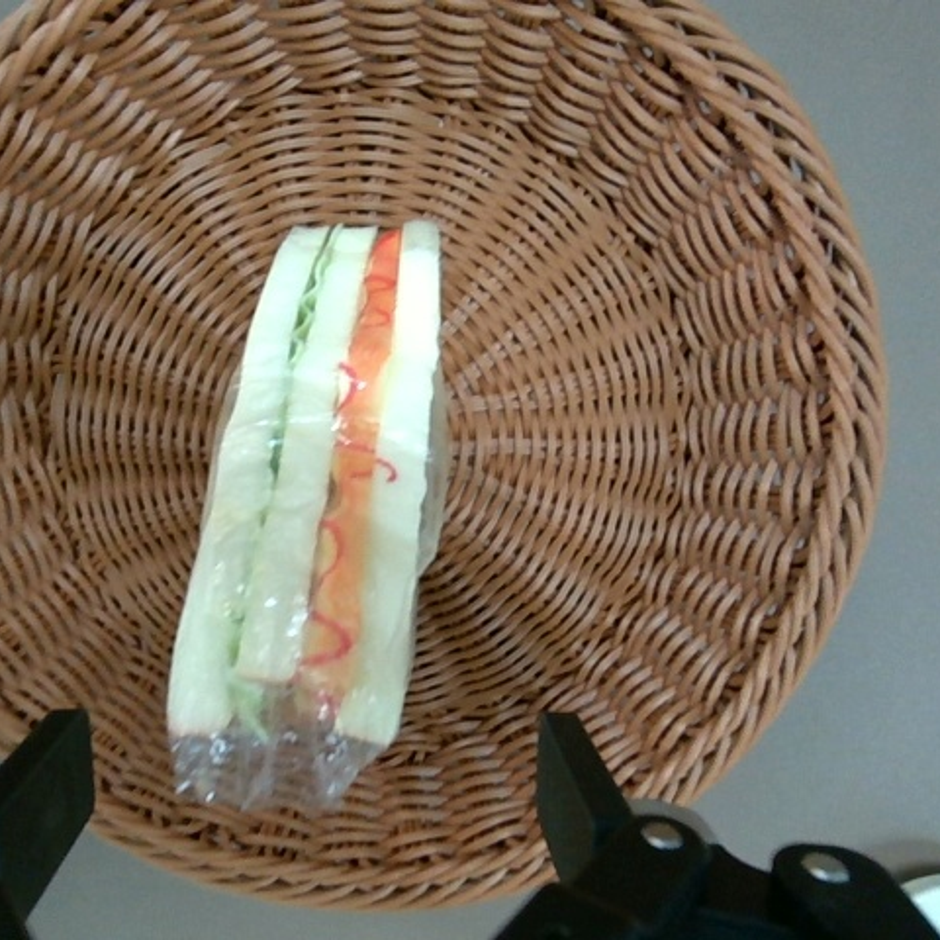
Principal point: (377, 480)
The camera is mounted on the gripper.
Question: Express the sandwich's location in a fingertip-centered frame whose axes match the camera (x right, y down, z forward). Units: centimetres.
Answer: (-0.2, -4.7, 0.6)

